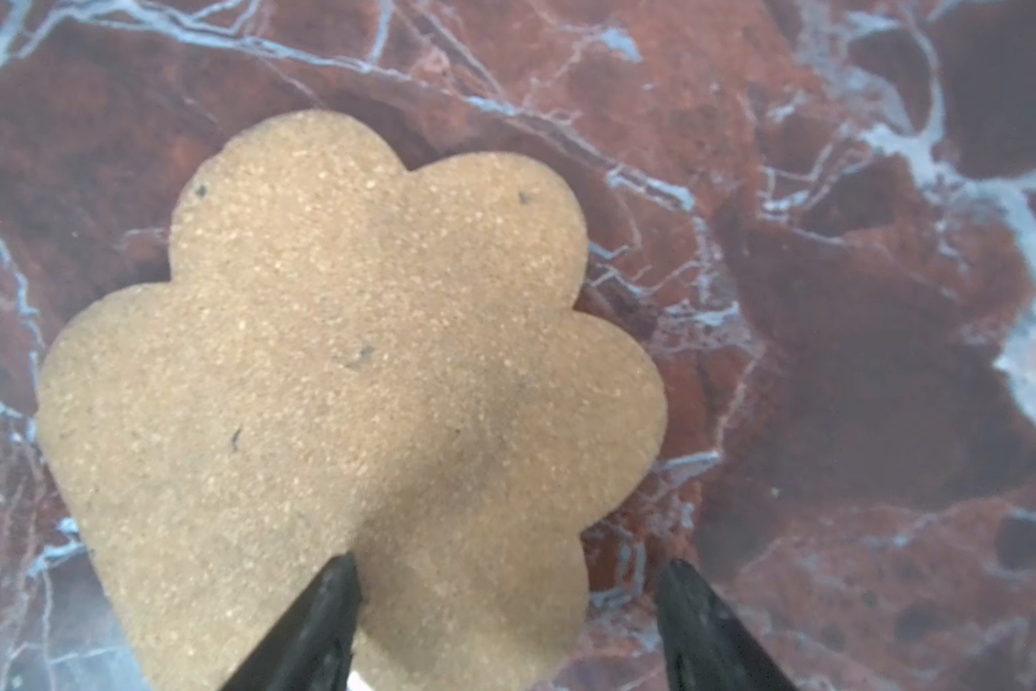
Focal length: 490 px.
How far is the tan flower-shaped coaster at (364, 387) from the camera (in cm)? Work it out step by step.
True span ≈ 11.1 cm
Edges: (91, 549), (586, 315)
Apparent span = √((586 - 91)² + (549 - 315)²) = 548 px
Distance = focal length · true span / apparent span = 490 · 11.1 / 548 = 9.9 cm
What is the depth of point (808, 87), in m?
0.10
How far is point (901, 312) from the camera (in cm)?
9.9
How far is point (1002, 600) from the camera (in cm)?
9.8
